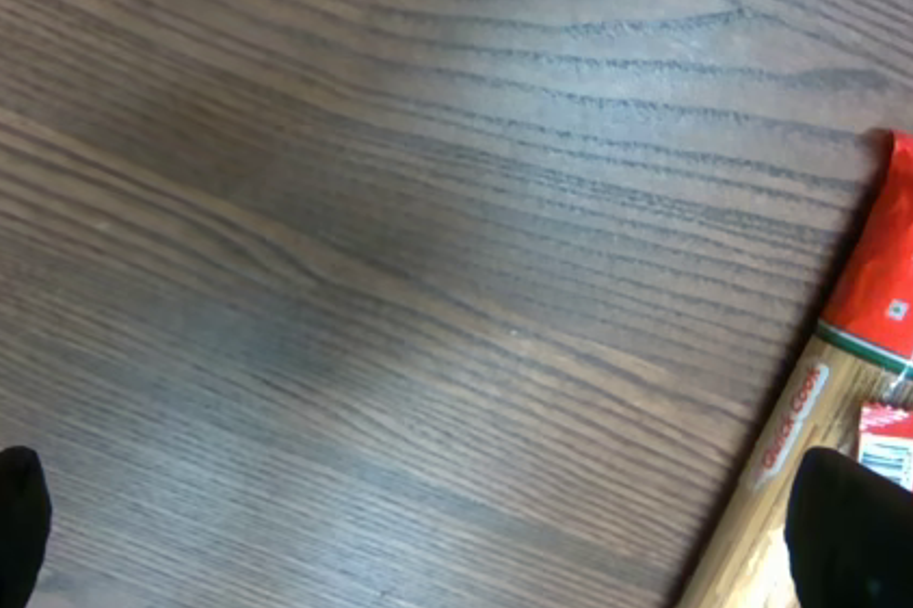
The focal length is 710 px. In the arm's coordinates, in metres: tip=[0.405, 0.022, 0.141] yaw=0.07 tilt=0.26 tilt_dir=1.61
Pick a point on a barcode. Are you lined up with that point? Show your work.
Barcode: pixel (892, 455)
Where the gripper would land: (401, 255)
Gap right in the picture: about 0.151 m
Gap up in the picture: about -0.054 m
Picture right, in the arm's axes = (cos(yaw), sin(yaw)) = (cos(0.07), sin(0.07)) = (0.998, 0.070)
Picture up, in the arm's axes = (-sin(yaw), cos(yaw)) = (-0.070, 0.998)
Move = gap right * picture right + gap up * picture up = 0.151 * (0.998, 0.070) + (-0.054) * (-0.070, 0.998) = (0.154, -0.043) m
Goal = tip + move = (0.405, 0.022) + (0.154, -0.043) = (0.559, -0.021) m
Distance to move = sqrt(0.154^2 + (-0.043)^2) = 0.160 m
Lined up (within 0.02 m)? 0.160 >= 0.02, so no
